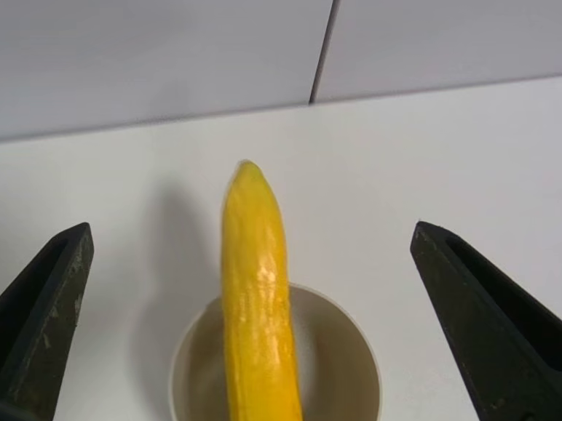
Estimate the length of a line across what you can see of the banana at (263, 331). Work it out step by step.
Physical size ≈ 3.5 cm
Edges: (222, 336), (292, 328)
Size in the image = sqrt((292 - 222)^2 + (336 - 328)^2) = 70 px
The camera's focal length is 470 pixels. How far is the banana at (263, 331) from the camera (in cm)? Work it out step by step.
Depth = focal length * physical size / size in the image = 470 * 3.5 / 70 = 23.5 cm
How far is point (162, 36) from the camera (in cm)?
29.6
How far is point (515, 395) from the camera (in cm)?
8.1
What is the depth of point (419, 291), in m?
0.321
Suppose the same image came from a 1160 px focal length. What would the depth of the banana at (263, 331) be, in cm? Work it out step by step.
Depth = focal length * physical size / size in the image = 1160 * 3.5 / 70 = 58.0 cm
